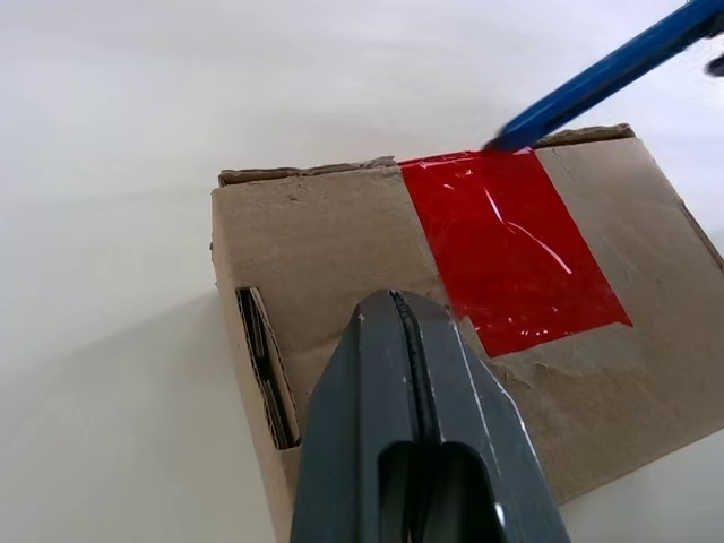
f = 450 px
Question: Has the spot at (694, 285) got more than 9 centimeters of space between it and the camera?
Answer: yes

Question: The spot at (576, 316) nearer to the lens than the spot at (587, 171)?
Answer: yes

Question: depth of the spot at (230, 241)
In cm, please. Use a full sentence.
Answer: The scene depth at the spot at (230, 241) is 10.6 centimeters.

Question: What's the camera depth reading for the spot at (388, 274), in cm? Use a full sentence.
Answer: The spot at (388, 274) appears at a camera distance of 11.2 centimeters.

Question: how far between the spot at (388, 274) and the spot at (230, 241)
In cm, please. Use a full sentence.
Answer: The estimated distance from the spot at (230, 241) to the spot at (388, 274) is 3.9 centimeters.

